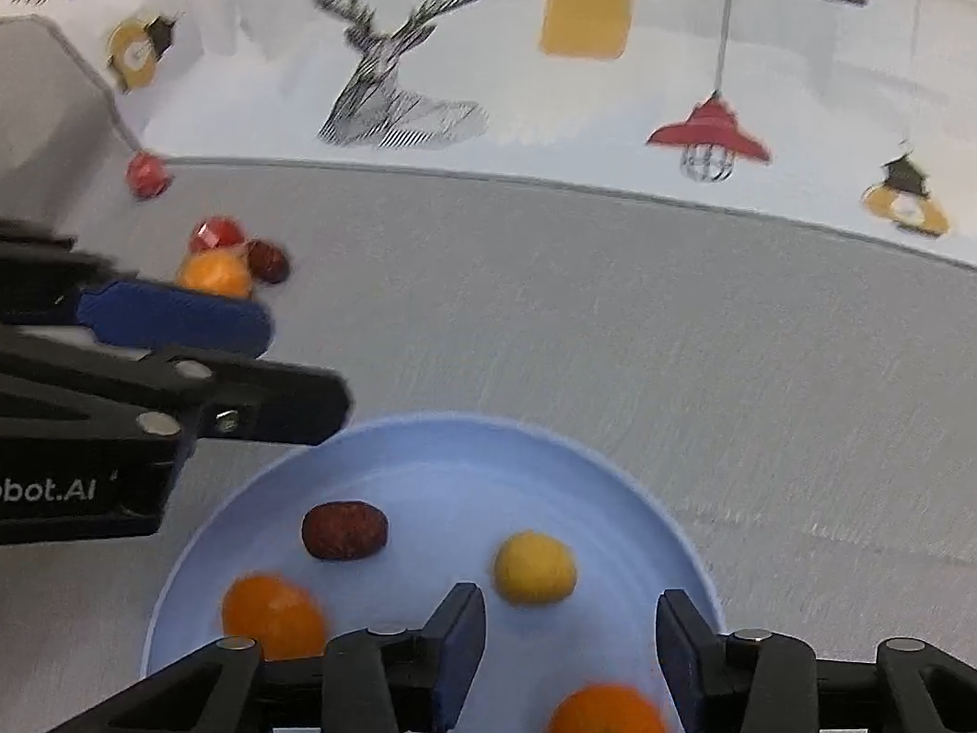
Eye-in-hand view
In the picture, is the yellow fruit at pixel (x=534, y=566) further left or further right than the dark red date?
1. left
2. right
2.

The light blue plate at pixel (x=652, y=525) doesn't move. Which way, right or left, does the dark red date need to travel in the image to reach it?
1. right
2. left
1.

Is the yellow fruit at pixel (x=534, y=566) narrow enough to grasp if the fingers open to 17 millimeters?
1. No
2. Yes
1.

